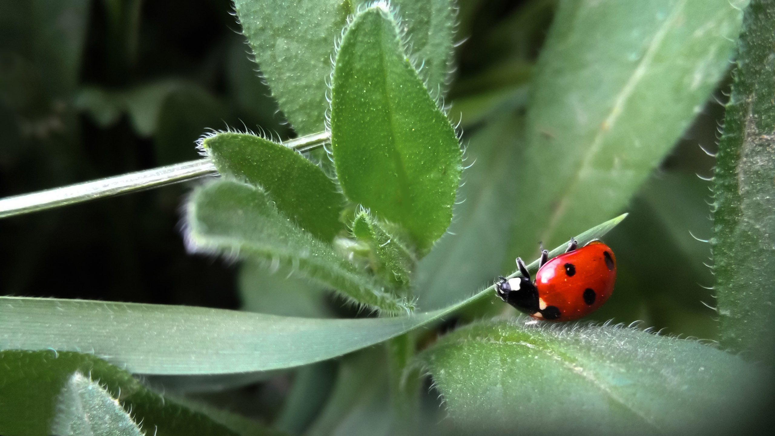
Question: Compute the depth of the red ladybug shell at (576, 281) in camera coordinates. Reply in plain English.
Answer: Roughly 40 mm.

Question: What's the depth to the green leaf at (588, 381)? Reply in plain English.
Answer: Maybe 31 mm.

